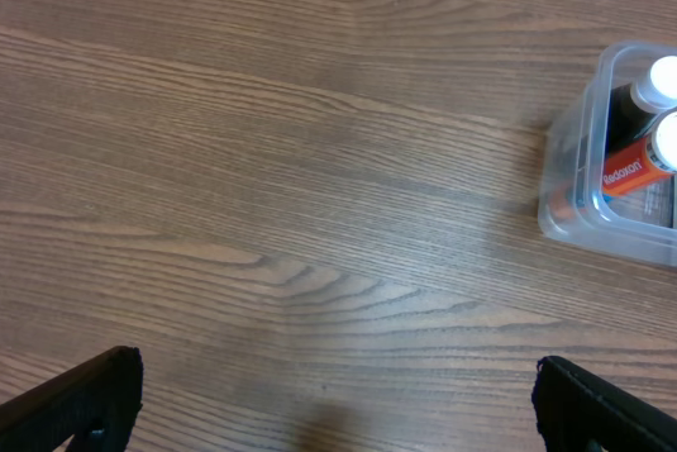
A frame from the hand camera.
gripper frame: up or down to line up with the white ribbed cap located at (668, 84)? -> It's up.
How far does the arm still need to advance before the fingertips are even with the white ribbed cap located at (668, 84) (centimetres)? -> Still 19.3 cm.
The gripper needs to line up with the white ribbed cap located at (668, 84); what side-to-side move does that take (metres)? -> My estimate is 0.204 m right.
